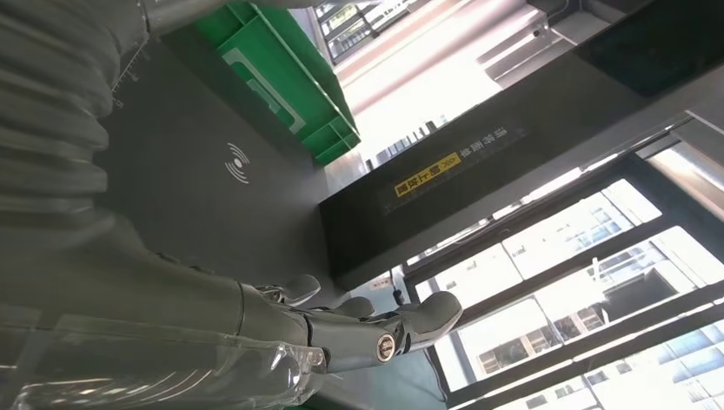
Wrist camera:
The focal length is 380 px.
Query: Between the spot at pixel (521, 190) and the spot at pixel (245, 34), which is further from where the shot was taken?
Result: The spot at pixel (245, 34) is deeper.
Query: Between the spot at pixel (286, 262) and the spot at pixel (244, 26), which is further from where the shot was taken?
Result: The spot at pixel (244, 26) is deeper.
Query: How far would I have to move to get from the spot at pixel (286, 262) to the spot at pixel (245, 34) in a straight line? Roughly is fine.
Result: ~382 mm
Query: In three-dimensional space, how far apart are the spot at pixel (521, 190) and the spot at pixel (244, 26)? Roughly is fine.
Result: That's roughly 465 mm.
